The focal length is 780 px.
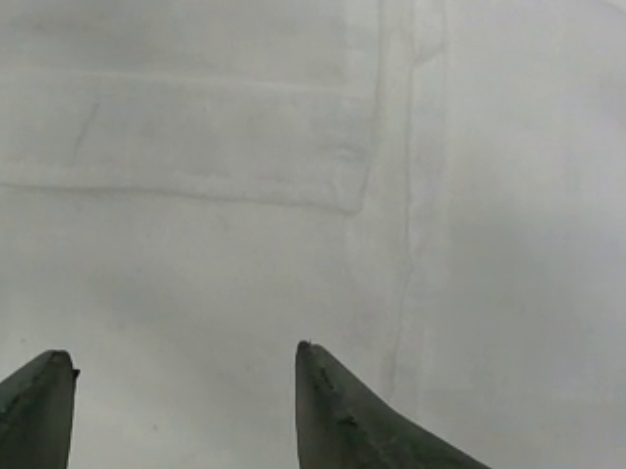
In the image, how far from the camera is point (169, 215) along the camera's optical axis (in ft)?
0.694

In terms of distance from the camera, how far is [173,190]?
21.0 cm

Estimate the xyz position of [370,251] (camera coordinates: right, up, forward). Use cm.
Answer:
(1.5, -0.5, 21.2)

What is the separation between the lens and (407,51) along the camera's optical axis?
202 mm

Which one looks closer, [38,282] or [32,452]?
[32,452]

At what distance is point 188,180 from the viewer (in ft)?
0.689

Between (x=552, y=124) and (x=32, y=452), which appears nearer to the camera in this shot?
(x=32, y=452)

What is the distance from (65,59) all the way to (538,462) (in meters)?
0.171

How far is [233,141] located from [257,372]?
65 millimetres

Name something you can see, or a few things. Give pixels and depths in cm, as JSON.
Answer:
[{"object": "shirt", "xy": [169, 26], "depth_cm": 20.5}]

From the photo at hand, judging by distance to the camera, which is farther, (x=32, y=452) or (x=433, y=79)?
(x=433, y=79)

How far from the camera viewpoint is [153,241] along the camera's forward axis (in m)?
0.213

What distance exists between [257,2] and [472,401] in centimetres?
12.1

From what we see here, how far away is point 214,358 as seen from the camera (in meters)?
0.218

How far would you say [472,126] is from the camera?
0.673 ft

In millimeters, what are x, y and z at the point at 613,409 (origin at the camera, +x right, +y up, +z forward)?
(80, -48, 219)

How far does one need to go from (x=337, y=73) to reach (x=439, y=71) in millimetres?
25

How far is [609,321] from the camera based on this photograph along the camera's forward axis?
0.704 ft
